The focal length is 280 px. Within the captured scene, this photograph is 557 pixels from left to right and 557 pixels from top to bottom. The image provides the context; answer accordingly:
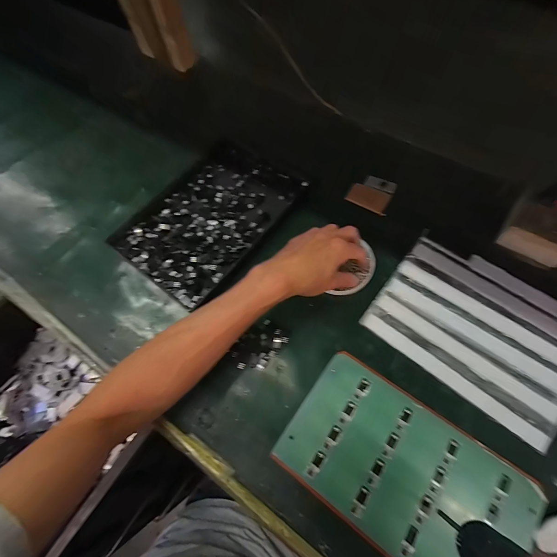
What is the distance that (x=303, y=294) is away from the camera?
33.0 cm

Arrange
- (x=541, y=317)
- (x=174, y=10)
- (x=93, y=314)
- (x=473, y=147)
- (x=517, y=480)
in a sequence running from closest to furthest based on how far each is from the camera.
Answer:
(x=517, y=480) < (x=541, y=317) < (x=93, y=314) < (x=174, y=10) < (x=473, y=147)

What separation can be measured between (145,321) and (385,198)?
1.422ft

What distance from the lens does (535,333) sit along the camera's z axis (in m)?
0.364

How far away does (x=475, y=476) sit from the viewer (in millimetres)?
278

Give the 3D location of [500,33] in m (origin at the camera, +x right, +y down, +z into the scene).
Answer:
(1.354, -1.484, 1.755)

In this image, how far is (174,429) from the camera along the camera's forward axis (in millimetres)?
348

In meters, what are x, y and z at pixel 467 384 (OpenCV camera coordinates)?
(0.236, 0.133, 0.336)

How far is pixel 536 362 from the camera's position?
1.112 ft

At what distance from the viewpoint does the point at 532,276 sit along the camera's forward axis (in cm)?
41.1

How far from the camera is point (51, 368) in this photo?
0.595 meters

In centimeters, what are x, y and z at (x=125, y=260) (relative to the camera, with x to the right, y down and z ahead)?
(-23.8, -2.7, 45.7)

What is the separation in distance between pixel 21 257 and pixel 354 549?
0.638 metres

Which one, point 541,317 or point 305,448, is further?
point 541,317

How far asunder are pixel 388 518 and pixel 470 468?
0.332 ft

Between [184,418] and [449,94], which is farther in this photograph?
[449,94]

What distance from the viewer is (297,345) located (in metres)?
0.381

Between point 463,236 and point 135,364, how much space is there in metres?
0.693

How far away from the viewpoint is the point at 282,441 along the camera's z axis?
0.312m

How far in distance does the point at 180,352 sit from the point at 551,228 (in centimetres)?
51.7

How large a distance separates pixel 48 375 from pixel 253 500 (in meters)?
0.525

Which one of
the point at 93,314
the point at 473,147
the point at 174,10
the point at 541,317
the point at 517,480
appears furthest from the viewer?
the point at 473,147
